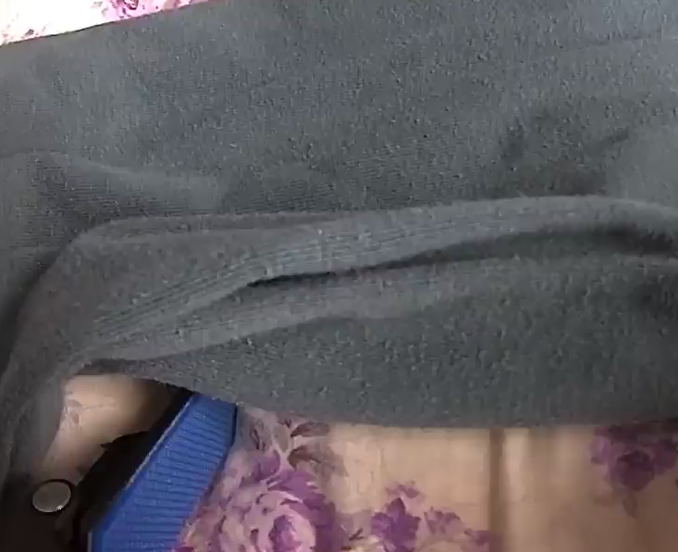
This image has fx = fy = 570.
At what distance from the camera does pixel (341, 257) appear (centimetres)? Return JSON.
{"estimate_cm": 8.1}
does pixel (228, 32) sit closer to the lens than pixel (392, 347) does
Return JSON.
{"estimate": false}
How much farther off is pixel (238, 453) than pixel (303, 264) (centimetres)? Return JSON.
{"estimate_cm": 2.8}
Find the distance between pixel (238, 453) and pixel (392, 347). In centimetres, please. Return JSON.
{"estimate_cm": 4.1}
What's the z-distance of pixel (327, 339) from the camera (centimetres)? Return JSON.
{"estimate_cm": 9.2}
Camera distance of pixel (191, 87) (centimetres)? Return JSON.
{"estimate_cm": 14.3}
